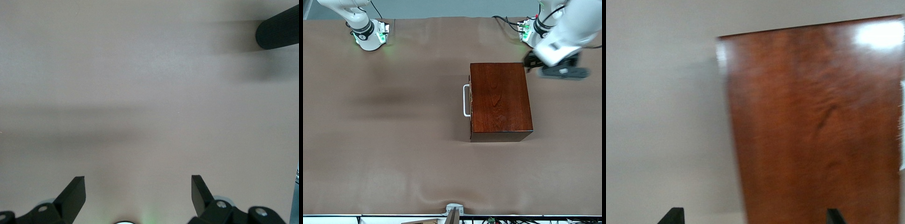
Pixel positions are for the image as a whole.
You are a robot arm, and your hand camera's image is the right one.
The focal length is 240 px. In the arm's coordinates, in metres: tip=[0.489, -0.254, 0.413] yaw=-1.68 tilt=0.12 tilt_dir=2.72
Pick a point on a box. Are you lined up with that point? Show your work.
Box: pixel (818, 127)
Where the gripper would land: (768, 143)
Gap right in the picture ≈ 0.075 m
Gap up in the picture ≈ 0.024 m
Picture right, in the arm's axes = (cos(yaw), sin(yaw)) = (cos(-1.68), sin(-1.68)) = (-0.109, -0.994)
Picture up, in the arm's axes = (-sin(yaw), cos(yaw)) = (0.994, -0.109)
Move = gap right × picture right + gap up × picture up = 0.075 × (-0.109, -0.994) + 0.024 × (0.994, -0.109) = (0.016, -0.077) m
Goal = tip + move = (0.489, -0.254) + (0.016, -0.077) = (0.505, -0.331) m
Distance to move = √(0.016² + (-0.077)²) = 0.079 m
Lined up (within 0.02 m)? 0.079 ≥ 0.02, so no
